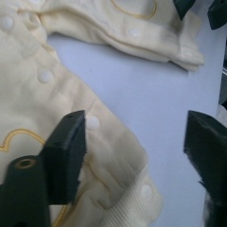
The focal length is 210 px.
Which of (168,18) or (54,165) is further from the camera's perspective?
(168,18)

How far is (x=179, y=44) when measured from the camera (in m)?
0.20

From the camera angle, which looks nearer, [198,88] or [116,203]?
[116,203]

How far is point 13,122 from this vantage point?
0.412 ft

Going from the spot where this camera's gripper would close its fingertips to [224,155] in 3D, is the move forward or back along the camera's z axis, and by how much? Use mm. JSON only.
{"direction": "back", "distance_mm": 42}

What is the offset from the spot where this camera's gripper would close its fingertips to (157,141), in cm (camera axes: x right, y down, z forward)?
(2.5, 1.6, 6.1)

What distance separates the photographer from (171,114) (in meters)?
0.19

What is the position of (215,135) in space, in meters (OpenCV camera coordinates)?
(0.040, 0.009, 0.079)

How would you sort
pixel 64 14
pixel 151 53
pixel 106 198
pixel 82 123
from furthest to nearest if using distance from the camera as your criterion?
pixel 151 53
pixel 64 14
pixel 106 198
pixel 82 123

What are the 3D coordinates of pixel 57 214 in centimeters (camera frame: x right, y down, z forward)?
(-3.0, 5.4, 11.0)

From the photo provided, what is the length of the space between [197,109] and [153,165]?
0.263 ft

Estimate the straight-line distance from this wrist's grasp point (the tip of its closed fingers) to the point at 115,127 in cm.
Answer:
2.3

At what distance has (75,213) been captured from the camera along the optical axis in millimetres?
111

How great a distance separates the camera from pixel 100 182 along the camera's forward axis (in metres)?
0.12

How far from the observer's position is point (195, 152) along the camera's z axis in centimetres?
9.4

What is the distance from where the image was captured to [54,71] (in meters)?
0.14

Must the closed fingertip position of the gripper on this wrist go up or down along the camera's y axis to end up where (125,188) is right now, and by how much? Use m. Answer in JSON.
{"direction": "down", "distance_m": 0.037}

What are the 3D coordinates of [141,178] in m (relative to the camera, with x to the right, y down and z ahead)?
(0.017, 0.040, 0.127)

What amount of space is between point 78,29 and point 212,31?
0.19 meters

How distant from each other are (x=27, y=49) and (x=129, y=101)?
89mm

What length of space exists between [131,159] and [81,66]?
0.302 ft

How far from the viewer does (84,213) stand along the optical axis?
110 millimetres

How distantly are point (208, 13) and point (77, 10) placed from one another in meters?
0.10

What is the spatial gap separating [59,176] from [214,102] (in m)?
0.20

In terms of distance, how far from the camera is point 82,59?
0.18 meters

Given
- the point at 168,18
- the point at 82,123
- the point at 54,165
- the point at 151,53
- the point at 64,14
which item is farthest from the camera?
the point at 168,18

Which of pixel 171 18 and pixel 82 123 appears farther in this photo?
pixel 171 18
